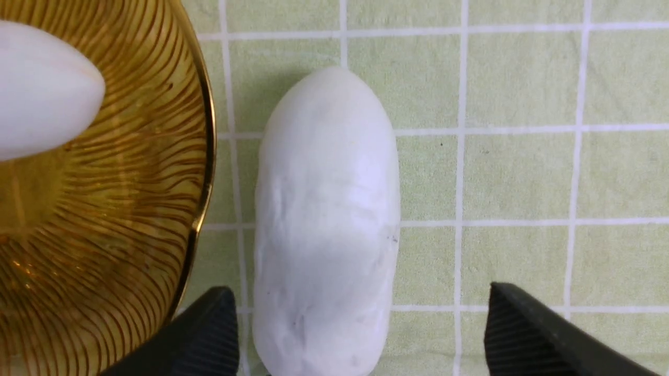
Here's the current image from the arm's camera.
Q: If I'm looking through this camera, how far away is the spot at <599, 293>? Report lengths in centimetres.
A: I'd say 22 cm.
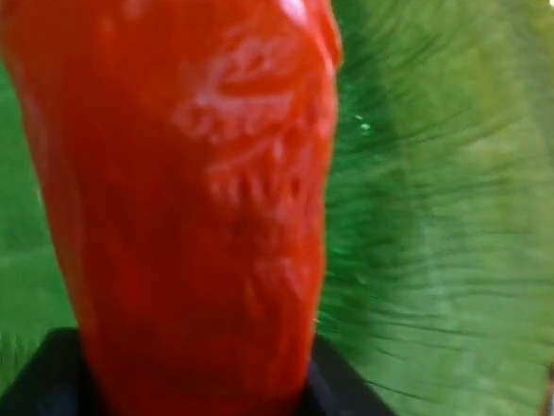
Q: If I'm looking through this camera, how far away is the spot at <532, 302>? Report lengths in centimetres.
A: I'd say 22 cm.
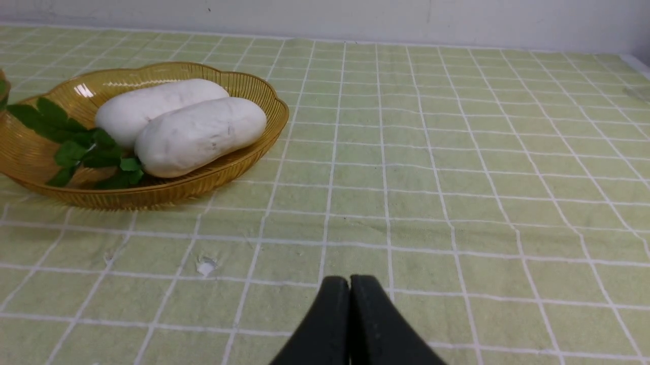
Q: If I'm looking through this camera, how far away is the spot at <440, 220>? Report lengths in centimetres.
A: I'd say 37 cm.
